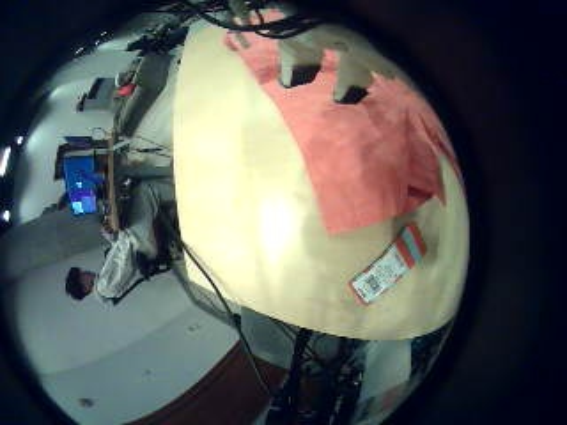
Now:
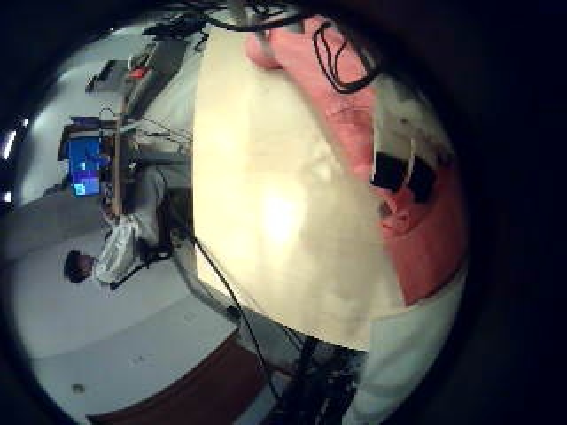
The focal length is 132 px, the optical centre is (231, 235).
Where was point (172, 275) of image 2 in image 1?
[174, 287]
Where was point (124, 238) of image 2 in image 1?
[123, 252]
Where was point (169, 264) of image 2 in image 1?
[169, 277]
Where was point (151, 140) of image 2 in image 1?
[143, 156]
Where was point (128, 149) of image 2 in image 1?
[121, 166]
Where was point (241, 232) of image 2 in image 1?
[220, 231]
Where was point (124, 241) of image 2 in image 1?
[123, 256]
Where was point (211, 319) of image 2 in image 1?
[216, 329]
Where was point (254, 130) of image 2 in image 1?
[221, 137]
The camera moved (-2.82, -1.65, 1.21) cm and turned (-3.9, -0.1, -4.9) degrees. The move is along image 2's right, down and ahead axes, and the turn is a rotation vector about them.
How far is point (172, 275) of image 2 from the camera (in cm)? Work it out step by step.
Match in image 1: (174, 287)
Lens distortion: too large to triangulate
Estimated depth ≈ 180.5 cm
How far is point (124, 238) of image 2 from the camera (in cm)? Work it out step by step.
Match in image 1: (123, 252)
Lens distortion: too large to triangulate
Estimated depth ≈ 75.7 cm
